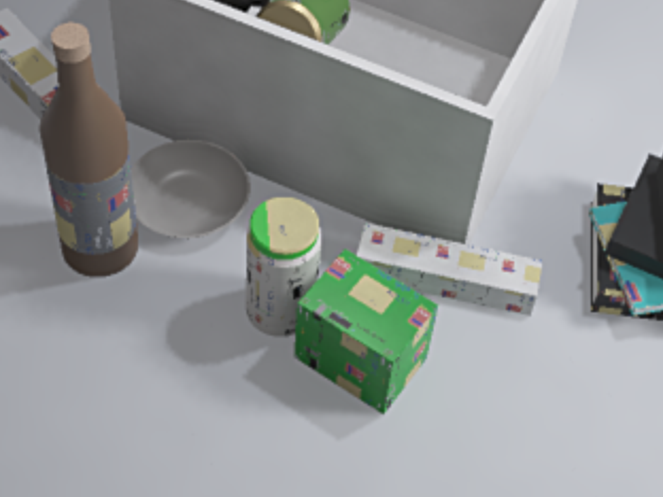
Could you estimate how far the jar near (281, 262) is from the camera? Round it. Reply in plain English.
The distance between the camera and the jar near (281, 262) comes out to 1.2m.
What's the depth to the spot at (596, 302)? Round it. Reply in plain English.
The distance between the camera and the spot at (596, 302) comes out to 1.3m.
the depth at the spot at (345, 277)? Round it. Reply in plain English.
The spot at (345, 277) lies at roughly 1.2m from the camera.
How much distance separates the camera from the spot at (649, 170)? Round it. Reply in plain English.
In this image, the depth of the spot at (649, 170) is roughly 1.3m.
Depth of the spot at (256, 234) from the viewer? Round it. Reply in plain English.
The depth of the spot at (256, 234) is 1.2m.
Can you tell how far the spot at (69, 211) is from the camera? Round it. Reply in plain English.
The camera is separated from the spot at (69, 211) by 1.2m.
If you measured straight from the spot at (440, 158) to the spot at (256, 234) with a ruler, what would you get? Round it. Reply in plain English.
Straight-line distance, the spot at (440, 158) to the spot at (256, 234): 0.2m.
What is the distance between the camera and the spot at (177, 204)? Round it. Reply in plain English.
The spot at (177, 204) lies at roughly 1.4m from the camera.
